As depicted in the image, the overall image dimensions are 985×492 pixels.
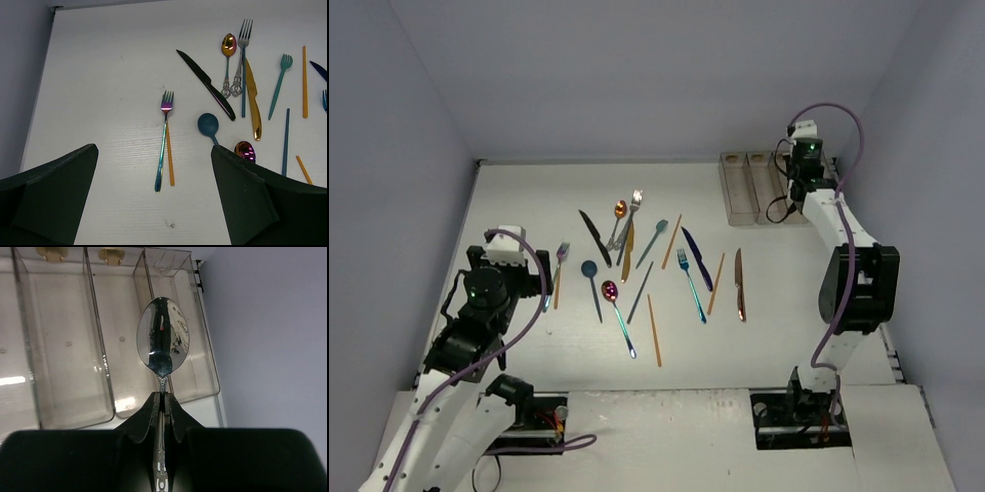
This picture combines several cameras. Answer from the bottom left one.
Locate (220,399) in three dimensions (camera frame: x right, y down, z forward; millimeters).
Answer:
(114, 60, 385)

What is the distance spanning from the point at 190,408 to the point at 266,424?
125 millimetres

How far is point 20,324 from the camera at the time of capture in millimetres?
267

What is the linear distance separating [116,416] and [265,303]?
28.1cm

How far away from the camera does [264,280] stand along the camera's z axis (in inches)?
11.82

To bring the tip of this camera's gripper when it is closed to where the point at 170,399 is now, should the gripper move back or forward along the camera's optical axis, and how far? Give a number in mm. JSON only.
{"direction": "back", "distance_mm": 27}

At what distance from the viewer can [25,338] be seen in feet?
0.876

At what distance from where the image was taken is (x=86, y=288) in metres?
0.307

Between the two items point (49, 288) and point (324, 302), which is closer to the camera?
point (324, 302)

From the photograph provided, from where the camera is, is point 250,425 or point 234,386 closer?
point 250,425

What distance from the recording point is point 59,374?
0.276 metres

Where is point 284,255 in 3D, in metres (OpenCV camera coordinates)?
(0.167, -0.154, 0.269)

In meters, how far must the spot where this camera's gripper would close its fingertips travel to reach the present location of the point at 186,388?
0.199

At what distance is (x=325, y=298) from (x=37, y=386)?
0.373 m

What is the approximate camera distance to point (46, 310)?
0.282m

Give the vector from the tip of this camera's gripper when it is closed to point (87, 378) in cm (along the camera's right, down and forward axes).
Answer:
(-10.6, -0.7, 14.0)

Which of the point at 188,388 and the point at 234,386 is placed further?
the point at 234,386

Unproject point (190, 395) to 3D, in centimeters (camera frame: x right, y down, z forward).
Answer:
(5.0, 4.5, 34.6)

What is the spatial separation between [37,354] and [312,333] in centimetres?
35.9

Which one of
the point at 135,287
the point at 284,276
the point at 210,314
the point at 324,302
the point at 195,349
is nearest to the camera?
the point at 324,302

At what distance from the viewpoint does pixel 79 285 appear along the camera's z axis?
0.995 ft

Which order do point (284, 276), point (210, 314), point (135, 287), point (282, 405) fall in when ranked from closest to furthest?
point (284, 276)
point (282, 405)
point (135, 287)
point (210, 314)

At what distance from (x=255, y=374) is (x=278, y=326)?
84 mm

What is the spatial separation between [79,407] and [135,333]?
14.0 centimetres

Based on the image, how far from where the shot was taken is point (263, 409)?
328 mm

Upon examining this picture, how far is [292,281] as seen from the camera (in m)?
0.263

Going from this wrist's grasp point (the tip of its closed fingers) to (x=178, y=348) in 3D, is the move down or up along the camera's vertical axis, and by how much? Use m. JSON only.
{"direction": "up", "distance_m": 0.035}
